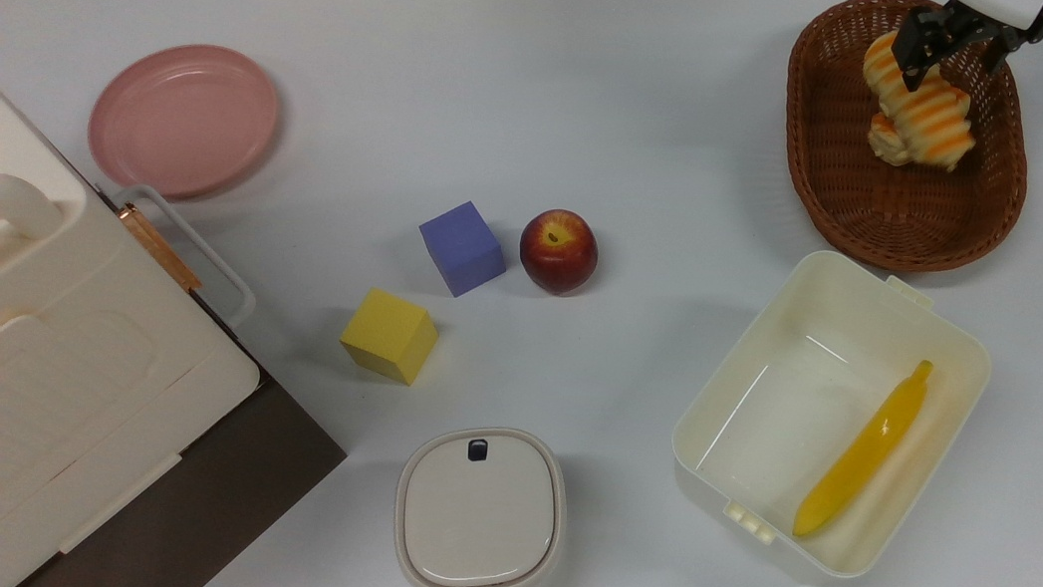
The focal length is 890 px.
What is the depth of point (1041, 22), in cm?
80.2
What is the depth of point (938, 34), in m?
0.804
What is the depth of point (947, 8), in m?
0.771
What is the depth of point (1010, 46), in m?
0.826
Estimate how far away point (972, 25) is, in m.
0.775
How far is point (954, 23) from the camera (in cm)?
77.0
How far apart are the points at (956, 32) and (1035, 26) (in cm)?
8.8
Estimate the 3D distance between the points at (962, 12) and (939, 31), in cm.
4.9
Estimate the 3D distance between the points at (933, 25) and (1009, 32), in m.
0.076
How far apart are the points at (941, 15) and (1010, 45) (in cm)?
10.3
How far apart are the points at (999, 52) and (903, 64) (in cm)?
11.1
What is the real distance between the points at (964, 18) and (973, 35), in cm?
2.0
